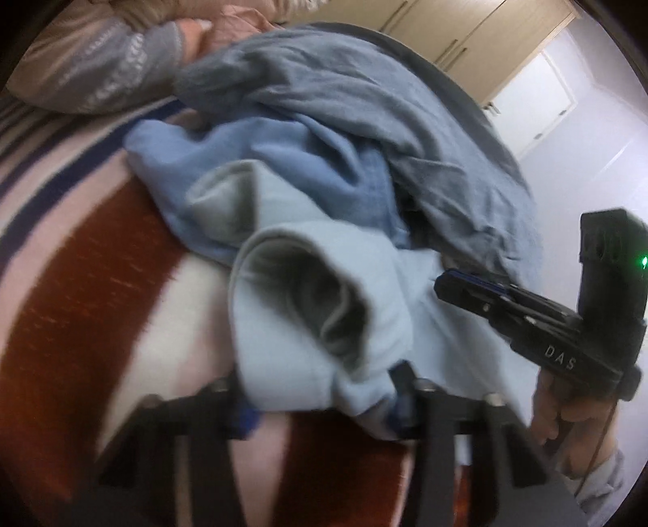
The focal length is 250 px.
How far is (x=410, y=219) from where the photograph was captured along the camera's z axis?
197 mm

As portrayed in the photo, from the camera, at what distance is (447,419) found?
0.201 feet

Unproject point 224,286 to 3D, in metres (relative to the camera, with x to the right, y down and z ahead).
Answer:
(-0.050, 0.006, 0.120)

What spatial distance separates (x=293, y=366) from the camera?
0.264ft

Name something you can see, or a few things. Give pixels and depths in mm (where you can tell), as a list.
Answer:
- pale blue pants [308,320]: 92 mm
- mid-blue garment [290,150]: 110 mm
- striped bed blanket [81,292]
- grey garment [365,101]: 125 mm

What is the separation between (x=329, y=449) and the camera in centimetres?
9.8

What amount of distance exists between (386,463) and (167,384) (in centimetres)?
11.8

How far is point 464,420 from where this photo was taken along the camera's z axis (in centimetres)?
6.3

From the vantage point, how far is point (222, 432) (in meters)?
0.060

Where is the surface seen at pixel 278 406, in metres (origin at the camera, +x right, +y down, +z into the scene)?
(-0.016, 0.048, 0.080)

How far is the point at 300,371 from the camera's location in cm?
8.0

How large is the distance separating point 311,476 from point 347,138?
17.9 cm

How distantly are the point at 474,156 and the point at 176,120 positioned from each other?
11.43 inches

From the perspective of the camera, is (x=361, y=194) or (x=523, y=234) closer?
(x=361, y=194)

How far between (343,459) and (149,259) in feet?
0.466

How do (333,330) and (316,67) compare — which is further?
(316,67)

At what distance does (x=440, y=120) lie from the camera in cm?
14.6

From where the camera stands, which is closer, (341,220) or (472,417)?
(472,417)
